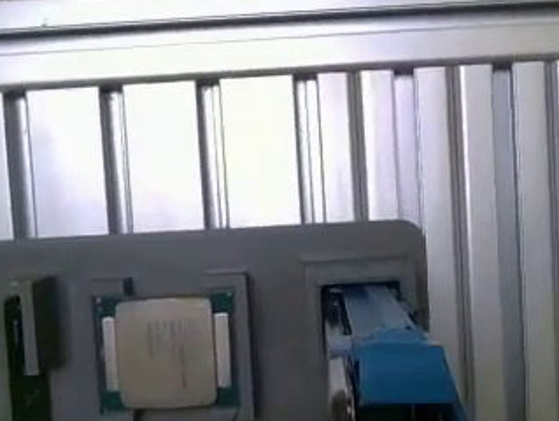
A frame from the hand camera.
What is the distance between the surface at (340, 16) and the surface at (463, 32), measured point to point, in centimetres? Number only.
4.9

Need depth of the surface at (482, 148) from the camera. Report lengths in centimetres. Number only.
27.7

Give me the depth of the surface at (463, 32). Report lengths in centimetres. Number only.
27.7

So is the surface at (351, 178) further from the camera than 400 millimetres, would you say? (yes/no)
no

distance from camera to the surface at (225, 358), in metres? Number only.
0.260

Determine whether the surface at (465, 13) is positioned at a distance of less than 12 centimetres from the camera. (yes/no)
no

